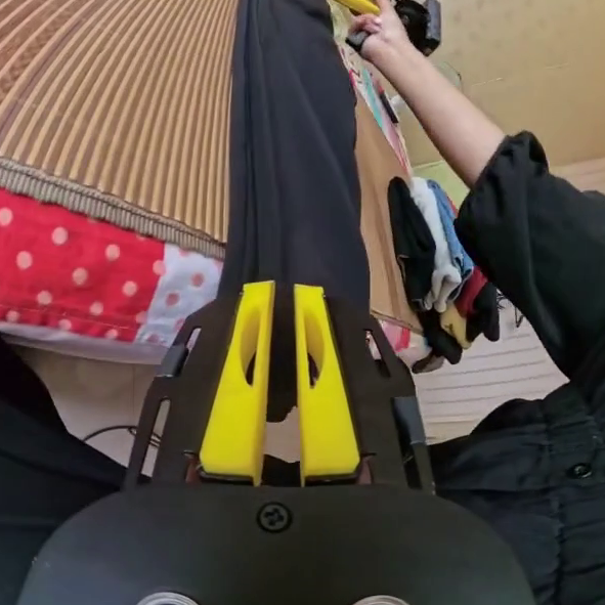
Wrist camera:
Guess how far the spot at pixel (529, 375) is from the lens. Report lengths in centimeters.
About 210.8 cm.
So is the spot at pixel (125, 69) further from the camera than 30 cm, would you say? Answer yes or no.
No.
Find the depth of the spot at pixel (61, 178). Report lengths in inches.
About 4.1 in.
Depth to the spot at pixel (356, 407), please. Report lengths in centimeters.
About 7.6 cm.
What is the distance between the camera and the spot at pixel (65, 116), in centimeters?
About 10.3 cm.
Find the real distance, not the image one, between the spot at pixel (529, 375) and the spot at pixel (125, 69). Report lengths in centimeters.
About 304.3 cm.
